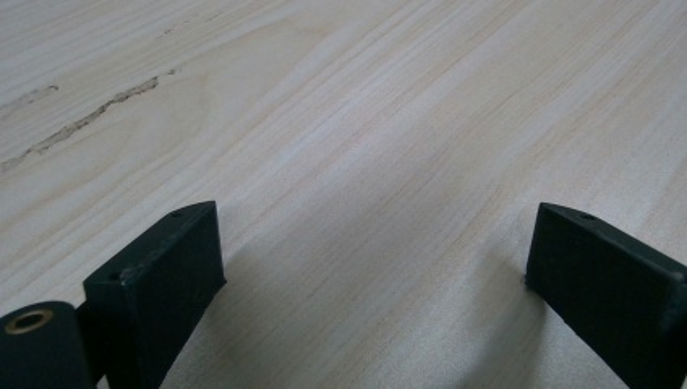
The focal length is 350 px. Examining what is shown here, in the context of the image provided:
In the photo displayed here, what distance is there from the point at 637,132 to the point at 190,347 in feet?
0.537

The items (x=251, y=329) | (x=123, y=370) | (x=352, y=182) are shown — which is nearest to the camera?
(x=123, y=370)

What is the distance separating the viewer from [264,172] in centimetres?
11.8

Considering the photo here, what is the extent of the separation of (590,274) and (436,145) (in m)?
0.065

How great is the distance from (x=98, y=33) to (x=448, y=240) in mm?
166

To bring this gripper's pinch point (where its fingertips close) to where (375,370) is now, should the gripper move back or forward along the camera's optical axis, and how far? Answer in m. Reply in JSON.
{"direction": "back", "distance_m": 0.022}

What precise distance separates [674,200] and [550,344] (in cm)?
6.8

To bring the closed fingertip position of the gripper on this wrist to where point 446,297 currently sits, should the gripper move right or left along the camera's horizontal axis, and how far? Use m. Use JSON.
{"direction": "right", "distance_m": 0.020}

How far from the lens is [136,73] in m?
0.139

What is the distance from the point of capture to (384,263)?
10.4 centimetres

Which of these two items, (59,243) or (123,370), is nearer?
(123,370)

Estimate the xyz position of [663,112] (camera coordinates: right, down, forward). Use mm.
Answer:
(119, -31, 130)

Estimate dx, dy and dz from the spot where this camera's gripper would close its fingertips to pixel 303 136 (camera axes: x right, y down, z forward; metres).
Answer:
(-0.024, -0.028, 0.011)

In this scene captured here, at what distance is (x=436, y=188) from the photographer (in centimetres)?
11.5

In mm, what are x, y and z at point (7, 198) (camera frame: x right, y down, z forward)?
(-109, 1, 113)

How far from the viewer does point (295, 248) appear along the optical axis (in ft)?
0.348

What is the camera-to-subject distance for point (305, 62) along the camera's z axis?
5.58 inches

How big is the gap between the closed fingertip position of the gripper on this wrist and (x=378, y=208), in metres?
0.004

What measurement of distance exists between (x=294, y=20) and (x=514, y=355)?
0.492 feet

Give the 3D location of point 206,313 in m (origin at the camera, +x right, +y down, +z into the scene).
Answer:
(-0.038, 0.033, 0.098)

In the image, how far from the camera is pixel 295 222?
110 millimetres

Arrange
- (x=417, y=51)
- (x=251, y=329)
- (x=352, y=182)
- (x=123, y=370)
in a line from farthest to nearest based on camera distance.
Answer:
(x=417, y=51)
(x=352, y=182)
(x=251, y=329)
(x=123, y=370)

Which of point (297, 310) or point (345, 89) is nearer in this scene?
point (297, 310)

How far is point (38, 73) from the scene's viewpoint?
13.9cm

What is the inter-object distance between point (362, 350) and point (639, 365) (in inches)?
2.28

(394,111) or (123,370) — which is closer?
(123,370)

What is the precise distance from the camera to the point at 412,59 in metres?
0.143
